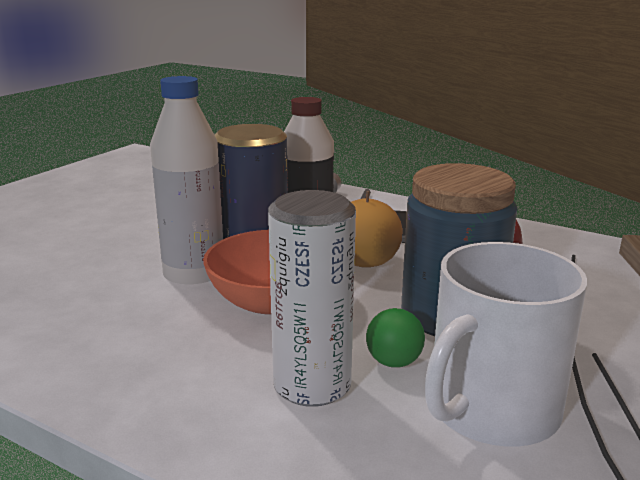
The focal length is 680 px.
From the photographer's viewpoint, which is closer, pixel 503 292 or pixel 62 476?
pixel 503 292

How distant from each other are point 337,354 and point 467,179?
16.7 centimetres

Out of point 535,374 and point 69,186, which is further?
point 69,186

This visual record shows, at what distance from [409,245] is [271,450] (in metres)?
0.189

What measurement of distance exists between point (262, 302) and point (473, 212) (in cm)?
17.1

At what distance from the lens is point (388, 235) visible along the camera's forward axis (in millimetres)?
605

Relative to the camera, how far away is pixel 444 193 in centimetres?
47.6

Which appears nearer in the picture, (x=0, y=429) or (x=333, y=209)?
(x=333, y=209)

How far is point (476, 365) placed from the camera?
39.7 centimetres

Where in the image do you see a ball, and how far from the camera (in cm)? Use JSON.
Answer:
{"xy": [395, 337], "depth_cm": 46.3}

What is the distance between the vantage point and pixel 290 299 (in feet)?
1.353

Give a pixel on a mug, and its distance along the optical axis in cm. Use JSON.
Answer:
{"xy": [504, 342], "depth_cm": 38.3}

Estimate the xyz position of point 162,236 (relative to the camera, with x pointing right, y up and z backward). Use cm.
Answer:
(-13.8, 0.3, -59.5)

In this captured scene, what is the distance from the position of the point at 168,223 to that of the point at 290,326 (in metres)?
0.209

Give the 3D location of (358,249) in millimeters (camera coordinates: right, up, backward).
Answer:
(34, -8, -604)

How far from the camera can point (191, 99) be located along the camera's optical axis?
558mm

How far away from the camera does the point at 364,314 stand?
21.87 inches

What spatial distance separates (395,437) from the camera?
1.370ft

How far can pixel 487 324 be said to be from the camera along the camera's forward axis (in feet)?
1.258
